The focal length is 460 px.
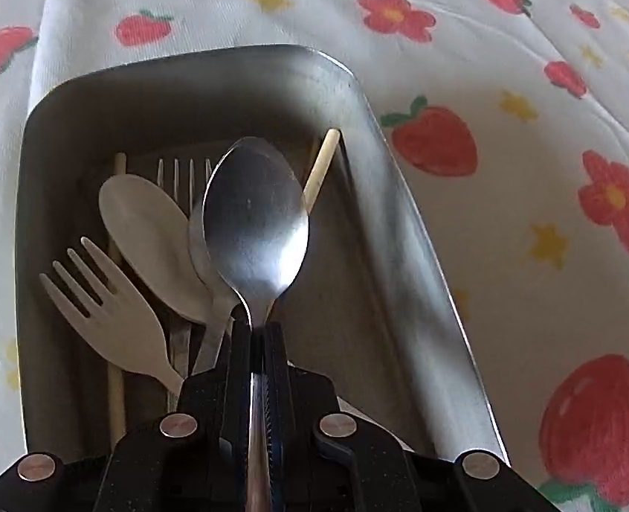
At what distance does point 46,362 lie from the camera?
0.377 ft

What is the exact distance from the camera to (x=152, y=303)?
15.6 cm

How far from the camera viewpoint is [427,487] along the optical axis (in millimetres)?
75

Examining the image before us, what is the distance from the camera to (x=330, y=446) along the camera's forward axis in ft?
0.258

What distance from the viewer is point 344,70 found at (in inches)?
6.32

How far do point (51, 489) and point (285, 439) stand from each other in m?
0.044

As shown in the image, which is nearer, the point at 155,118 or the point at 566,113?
the point at 155,118

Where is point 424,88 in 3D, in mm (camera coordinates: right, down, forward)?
(65, -93, 243)

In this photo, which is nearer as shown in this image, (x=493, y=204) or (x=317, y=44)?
(x=493, y=204)

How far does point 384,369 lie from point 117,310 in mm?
100

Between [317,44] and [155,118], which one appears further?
[317,44]

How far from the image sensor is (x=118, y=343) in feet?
0.451

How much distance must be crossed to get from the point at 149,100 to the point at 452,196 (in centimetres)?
14.4

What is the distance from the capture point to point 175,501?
68mm

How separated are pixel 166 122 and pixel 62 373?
0.350ft

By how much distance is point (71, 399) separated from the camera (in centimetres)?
12.9

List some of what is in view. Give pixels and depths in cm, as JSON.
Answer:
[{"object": "metal tray", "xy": [415, 237], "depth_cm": 14.0}, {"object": "metal spoon", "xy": [256, 222], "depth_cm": 12.7}]

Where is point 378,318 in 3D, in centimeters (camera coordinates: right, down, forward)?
(2.5, 2.5, 18.0)
